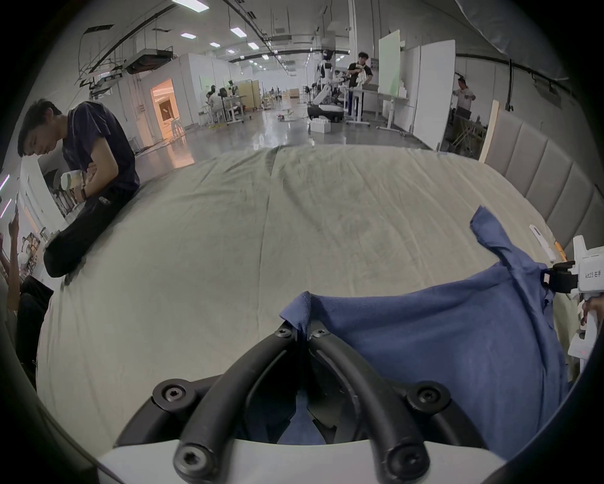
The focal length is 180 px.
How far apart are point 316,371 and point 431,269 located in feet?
0.715

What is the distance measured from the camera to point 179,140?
3.770 metres

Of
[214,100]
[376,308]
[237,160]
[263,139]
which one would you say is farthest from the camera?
[214,100]

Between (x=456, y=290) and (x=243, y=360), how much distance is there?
0.227 meters

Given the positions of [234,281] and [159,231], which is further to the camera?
[159,231]

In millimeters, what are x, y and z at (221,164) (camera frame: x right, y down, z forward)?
(-254, -249, 495)

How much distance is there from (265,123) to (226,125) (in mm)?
1409

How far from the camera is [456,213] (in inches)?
11.24

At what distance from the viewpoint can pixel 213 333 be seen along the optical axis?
16.8cm

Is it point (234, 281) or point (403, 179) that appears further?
point (403, 179)

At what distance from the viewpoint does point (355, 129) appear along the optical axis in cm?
263.0

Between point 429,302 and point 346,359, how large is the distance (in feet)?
0.476

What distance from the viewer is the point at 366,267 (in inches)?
8.57

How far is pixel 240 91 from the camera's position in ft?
14.029

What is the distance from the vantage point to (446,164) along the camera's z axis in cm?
46.7

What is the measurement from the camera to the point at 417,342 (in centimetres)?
13.4

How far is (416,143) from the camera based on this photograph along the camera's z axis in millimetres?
2269

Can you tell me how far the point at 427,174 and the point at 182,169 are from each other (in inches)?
31.73

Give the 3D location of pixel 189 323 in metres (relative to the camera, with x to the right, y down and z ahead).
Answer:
(-0.134, 0.096, 0.174)

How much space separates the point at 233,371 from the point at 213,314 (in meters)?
0.150

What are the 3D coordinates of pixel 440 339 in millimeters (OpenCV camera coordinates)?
(143, 100, 131)

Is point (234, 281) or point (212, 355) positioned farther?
point (234, 281)

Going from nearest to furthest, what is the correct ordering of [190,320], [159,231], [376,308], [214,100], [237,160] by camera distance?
[376,308], [190,320], [159,231], [237,160], [214,100]
